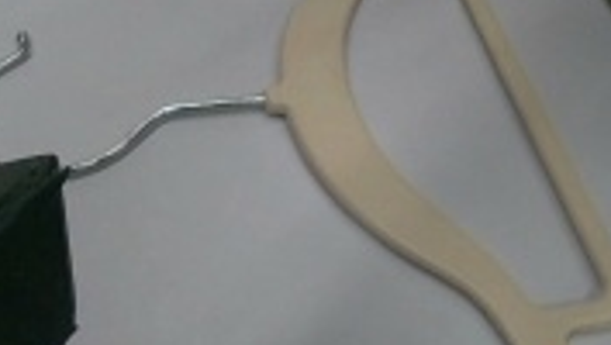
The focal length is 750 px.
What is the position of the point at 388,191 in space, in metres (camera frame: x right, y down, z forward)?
(0.021, 0.005, 0.186)

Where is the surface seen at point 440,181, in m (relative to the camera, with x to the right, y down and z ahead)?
(0.035, 0.002, 0.193)

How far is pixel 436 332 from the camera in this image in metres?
0.167

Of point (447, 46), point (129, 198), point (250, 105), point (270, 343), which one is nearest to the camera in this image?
point (270, 343)

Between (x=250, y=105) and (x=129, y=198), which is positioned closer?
(x=129, y=198)

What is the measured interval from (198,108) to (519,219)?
0.290 ft

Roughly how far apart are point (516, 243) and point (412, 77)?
2.33 inches

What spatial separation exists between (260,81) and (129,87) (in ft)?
0.118

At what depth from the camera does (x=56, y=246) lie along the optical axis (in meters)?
0.086

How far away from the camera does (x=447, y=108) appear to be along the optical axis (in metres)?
0.209

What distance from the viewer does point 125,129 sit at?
0.644ft

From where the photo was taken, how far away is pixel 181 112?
0.201 metres

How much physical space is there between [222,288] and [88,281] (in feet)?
0.098

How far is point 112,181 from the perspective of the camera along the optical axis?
186 mm

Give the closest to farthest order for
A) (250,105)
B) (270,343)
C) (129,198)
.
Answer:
(270,343) < (129,198) < (250,105)

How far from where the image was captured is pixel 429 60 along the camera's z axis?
0.221m

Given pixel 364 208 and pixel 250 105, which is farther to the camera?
pixel 250 105

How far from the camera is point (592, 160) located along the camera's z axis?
0.659 feet

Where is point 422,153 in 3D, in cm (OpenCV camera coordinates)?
(3.1, -0.5, 19.8)

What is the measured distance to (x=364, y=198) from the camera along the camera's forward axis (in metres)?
0.184

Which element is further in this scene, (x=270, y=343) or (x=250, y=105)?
(x=250, y=105)

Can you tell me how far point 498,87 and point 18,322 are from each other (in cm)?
16.6
